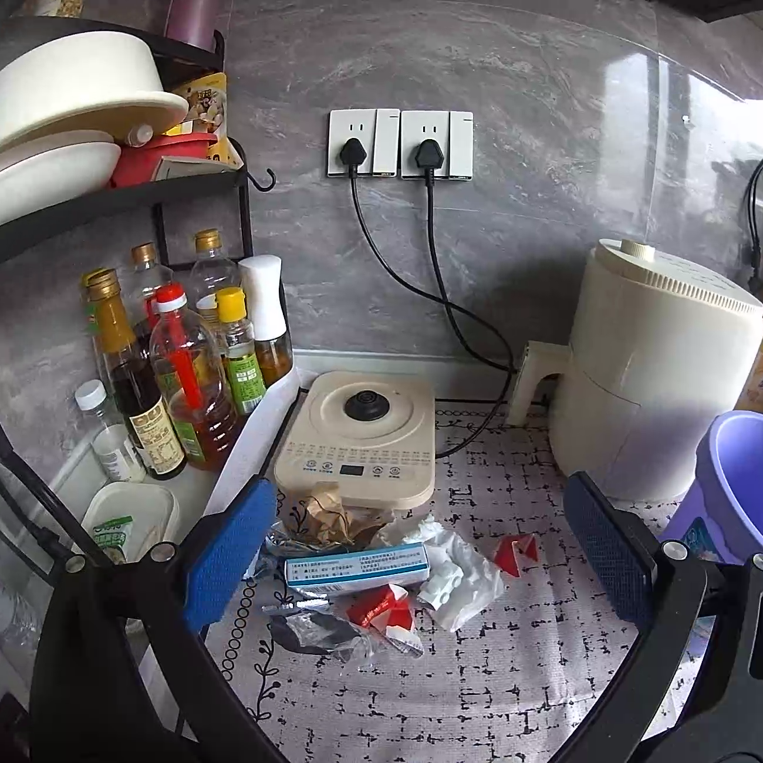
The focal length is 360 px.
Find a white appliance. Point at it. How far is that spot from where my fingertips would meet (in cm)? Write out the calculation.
Where the fingertips would meet: pixel (416, 470), depth ≈ 13.1 cm
White appliance: pixel (360, 433), depth ≈ 41.3 cm
Ahead = object depth - fingertip depth = 41.3 - 13.1 = 28.2 cm
Right of the fingertips ≈ -6.6 cm
Down from the fingertips ≈ 3.2 cm
Distance = √(ahead² + right² + down²) = √(28.2² + (-6.6)² + 3.2²) = 29.1 cm
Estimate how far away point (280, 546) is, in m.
0.251
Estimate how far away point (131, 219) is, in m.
0.347
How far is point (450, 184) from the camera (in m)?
0.397
